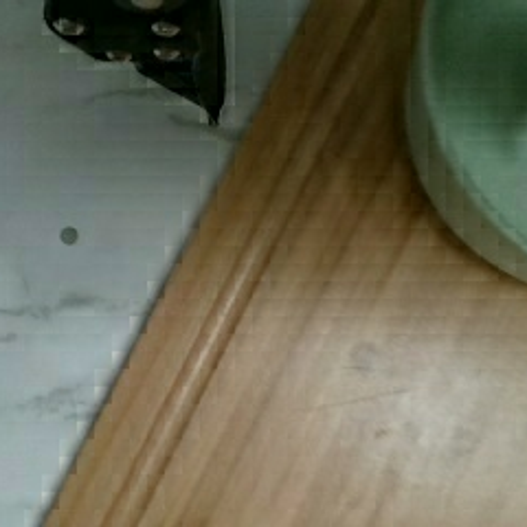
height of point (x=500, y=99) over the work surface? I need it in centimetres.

around 2.0 cm

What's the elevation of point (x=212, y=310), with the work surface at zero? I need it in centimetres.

around 1.6 cm

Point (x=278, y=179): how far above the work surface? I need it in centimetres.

around 1.6 cm

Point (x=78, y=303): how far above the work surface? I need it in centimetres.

around 0.0 cm

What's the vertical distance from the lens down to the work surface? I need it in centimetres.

around 22.7 cm

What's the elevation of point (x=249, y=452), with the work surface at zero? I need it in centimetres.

around 1.7 cm

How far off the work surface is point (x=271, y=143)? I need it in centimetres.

around 1.5 cm

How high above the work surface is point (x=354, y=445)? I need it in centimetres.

around 1.7 cm

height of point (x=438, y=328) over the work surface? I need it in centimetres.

around 1.7 cm

